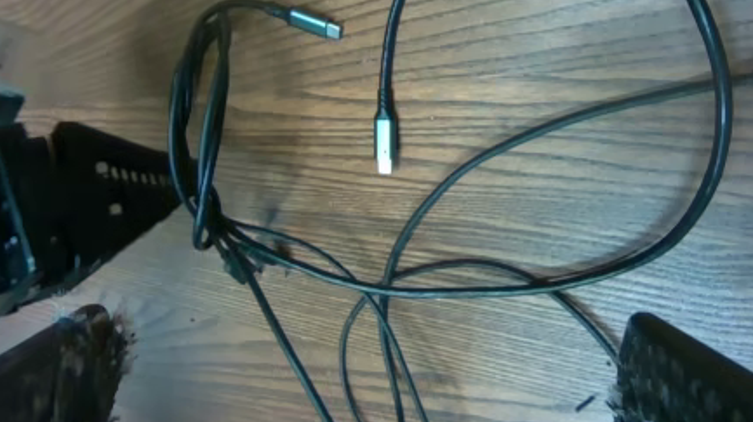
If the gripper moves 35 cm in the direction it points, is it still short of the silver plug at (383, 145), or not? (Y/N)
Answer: N
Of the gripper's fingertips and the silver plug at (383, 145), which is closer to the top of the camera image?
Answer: the silver plug at (383, 145)
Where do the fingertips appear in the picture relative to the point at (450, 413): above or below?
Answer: above
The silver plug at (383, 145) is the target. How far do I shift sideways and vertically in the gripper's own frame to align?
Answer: right: 0.1 cm / down: 5.5 cm
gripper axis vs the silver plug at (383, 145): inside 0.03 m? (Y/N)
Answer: N
